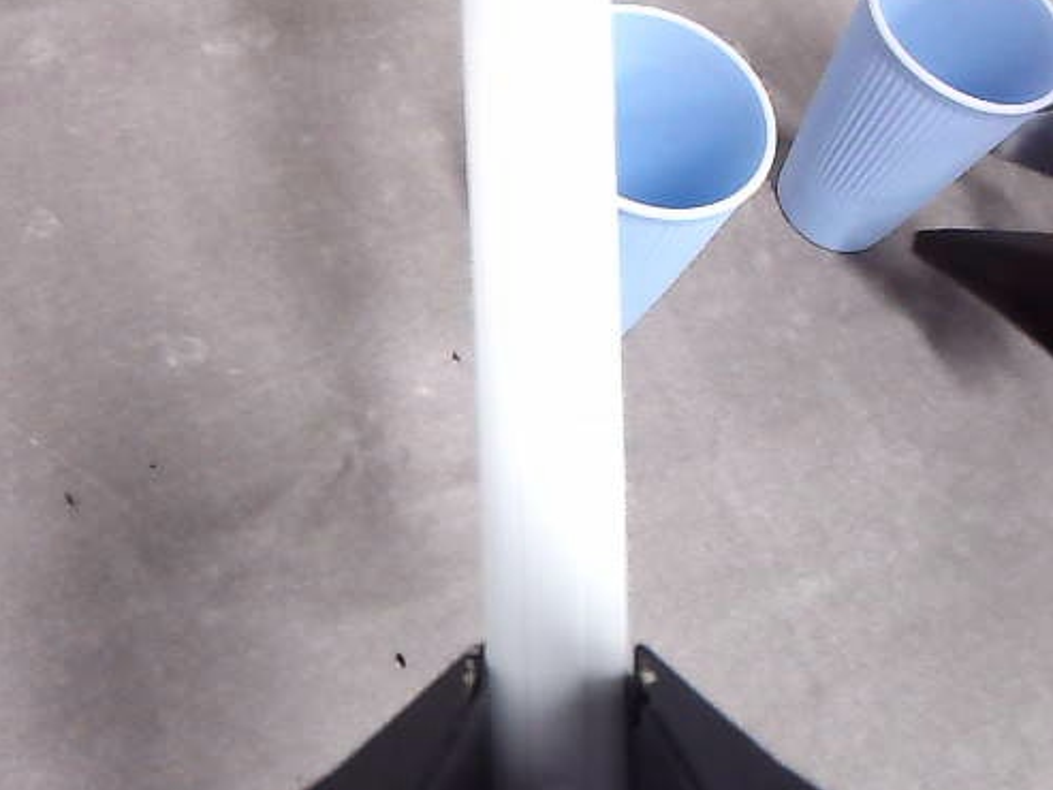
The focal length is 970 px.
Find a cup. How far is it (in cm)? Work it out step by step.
Pixel: (949, 56)
Endpoints: (848, 23), (966, 169)
Size in the image = √((966 − 848)² + (169 − 23)²) = 188 px
Physical size ≈ 7.0 cm
Distance = focal length × physical size / size in the image = 970 × 7.0 / 188 = 36.1 cm
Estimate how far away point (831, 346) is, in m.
0.423
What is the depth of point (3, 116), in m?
0.377
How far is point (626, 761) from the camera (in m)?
0.119
